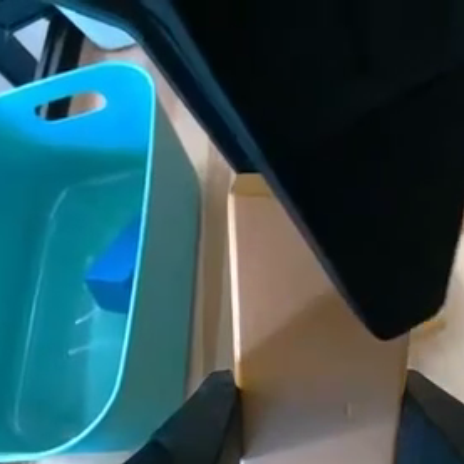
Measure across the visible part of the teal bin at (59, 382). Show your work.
Physical size ≈ 21.2 cm
Edge pixels: (26, 459), (52, 78)
Size in pixels = √((52 - 26)² + (459 - 78)²) = 382 px
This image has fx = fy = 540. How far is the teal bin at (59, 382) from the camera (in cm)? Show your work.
Depth = focal length × physical size / size in pixels = 540 × 21.2 / 382 = 30.0 cm
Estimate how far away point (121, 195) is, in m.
0.35
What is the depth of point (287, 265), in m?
0.09
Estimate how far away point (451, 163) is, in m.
0.06
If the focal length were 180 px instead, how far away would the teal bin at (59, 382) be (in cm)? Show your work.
Depth = focal length × physical size / size in pixels = 180 × 21.2 / 382 = 10.0 cm
